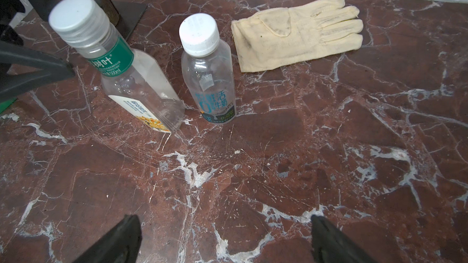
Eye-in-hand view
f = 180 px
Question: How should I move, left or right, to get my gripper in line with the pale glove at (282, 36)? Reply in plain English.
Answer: Going by the photo, right.

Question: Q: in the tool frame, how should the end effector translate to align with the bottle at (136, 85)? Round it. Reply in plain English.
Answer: Move 10 centimetres left and 3 centimetres up to align with the bottle at (136, 85).

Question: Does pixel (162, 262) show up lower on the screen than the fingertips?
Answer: Yes.

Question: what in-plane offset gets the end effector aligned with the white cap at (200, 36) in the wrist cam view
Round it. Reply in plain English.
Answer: Go 2 centimetres left and 8 centimetres up.

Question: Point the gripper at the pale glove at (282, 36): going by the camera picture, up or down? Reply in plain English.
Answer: It has to go up to point at the pale glove at (282, 36).

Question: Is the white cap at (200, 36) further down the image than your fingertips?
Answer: No.

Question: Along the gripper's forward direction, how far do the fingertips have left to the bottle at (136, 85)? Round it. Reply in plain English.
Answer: Close to 14 centimetres.

